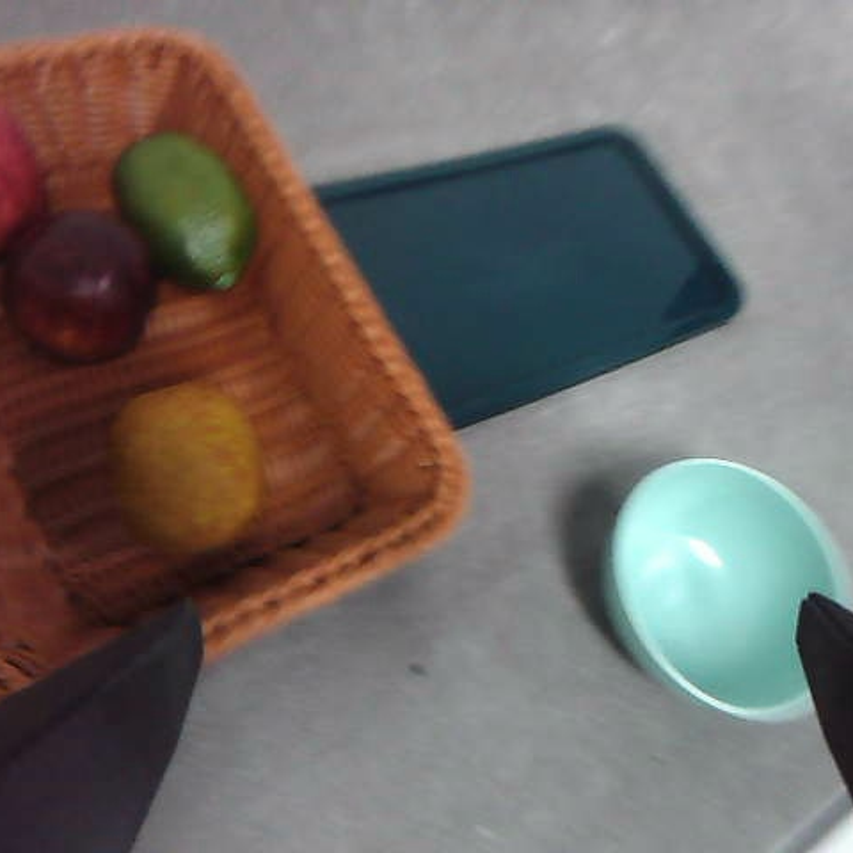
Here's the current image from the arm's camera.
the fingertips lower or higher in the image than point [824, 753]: higher
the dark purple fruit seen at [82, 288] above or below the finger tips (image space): above
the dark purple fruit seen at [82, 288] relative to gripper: 17.4 centimetres left, 0.8 centimetres up, 22.8 centimetres forward
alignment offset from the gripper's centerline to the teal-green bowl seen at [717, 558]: 11.4 centimetres right, 14.9 centimetres down
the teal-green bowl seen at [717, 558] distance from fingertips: 33.7 centimetres
